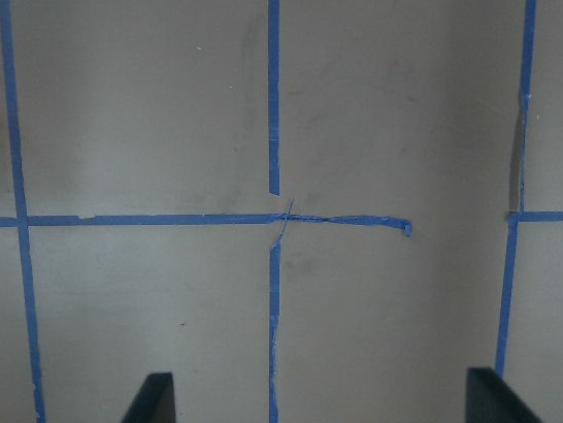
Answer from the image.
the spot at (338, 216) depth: 0.47 meters.
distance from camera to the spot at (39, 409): 0.50 meters.
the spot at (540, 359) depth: 0.51 meters.
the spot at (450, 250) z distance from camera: 0.48 meters.
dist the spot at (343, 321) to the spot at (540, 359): 0.22 meters.
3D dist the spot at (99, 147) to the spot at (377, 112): 0.26 meters.
